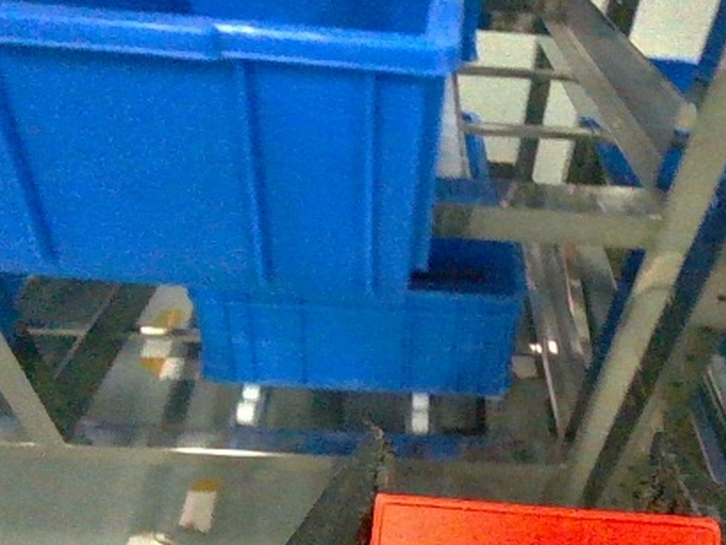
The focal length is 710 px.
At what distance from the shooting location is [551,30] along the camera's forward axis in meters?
1.12

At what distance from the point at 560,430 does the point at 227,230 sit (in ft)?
2.10

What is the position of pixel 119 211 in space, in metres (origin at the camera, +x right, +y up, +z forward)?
(-0.141, 0.036, 0.438)

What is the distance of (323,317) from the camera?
906mm

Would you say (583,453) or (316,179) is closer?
(316,179)

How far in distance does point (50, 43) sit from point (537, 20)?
0.99m

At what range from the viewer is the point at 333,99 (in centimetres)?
37.5

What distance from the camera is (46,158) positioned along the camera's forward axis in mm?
421

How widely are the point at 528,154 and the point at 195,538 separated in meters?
0.90

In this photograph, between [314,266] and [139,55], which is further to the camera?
[314,266]

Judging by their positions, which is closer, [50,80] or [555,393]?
[50,80]

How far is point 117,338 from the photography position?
1.09 m

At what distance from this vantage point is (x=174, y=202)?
16.85 inches

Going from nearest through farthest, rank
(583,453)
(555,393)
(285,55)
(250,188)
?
(285,55), (250,188), (583,453), (555,393)

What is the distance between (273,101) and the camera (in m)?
0.38

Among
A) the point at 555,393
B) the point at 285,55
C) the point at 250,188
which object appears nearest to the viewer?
the point at 285,55

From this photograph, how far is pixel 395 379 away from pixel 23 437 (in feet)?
1.55

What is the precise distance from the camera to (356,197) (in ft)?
1.34

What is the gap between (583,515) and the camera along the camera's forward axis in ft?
0.23

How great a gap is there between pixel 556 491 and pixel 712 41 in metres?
0.61

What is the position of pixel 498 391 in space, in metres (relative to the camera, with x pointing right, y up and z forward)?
(0.187, -0.164, 0.951)

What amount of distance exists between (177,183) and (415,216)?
0.14 m

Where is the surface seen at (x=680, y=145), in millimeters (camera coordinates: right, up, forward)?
(267, 107, 569)
